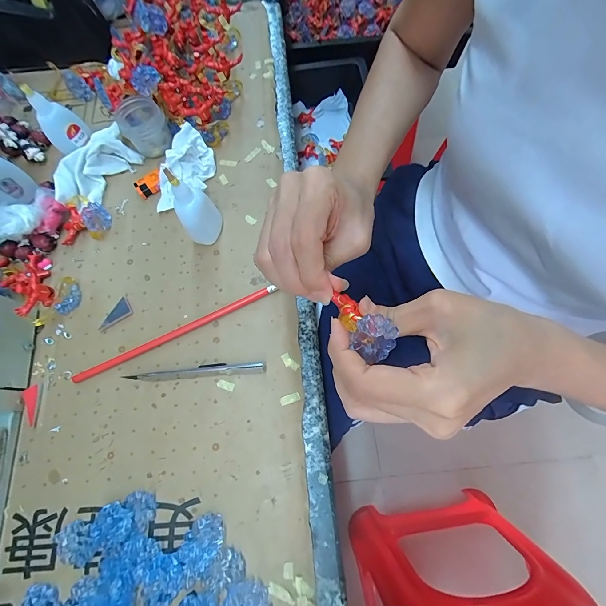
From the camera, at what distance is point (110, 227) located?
380mm

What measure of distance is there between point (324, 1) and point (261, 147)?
1.998 ft

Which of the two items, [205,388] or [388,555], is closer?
[205,388]

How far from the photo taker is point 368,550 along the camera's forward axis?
77.4 centimetres

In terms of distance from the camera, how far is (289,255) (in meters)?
0.187

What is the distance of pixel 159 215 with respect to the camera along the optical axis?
37.9 cm

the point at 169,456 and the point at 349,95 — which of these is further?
the point at 349,95

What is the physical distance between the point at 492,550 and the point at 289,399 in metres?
0.793

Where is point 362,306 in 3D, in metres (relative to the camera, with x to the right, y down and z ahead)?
(0.037, 0.002, 0.197)

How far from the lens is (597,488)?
1374 mm

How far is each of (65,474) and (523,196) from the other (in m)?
0.444

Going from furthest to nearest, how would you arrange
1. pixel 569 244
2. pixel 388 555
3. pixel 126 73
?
1. pixel 388 555
2. pixel 126 73
3. pixel 569 244

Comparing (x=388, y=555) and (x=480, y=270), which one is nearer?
(x=480, y=270)

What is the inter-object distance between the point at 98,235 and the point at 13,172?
0.123 meters

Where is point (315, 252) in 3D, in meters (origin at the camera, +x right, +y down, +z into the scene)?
(0.007, -0.029, 0.183)

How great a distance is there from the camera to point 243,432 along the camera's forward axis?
0.978 ft

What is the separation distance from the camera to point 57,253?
375 mm

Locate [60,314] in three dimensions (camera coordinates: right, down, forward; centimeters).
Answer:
(-26.3, 1.2, 34.7)

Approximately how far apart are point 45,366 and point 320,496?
306mm

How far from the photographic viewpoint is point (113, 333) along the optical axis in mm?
338

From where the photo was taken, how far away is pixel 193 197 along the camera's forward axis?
309mm

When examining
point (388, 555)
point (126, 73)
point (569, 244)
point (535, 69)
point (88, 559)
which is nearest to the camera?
point (535, 69)

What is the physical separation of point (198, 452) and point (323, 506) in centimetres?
12.2
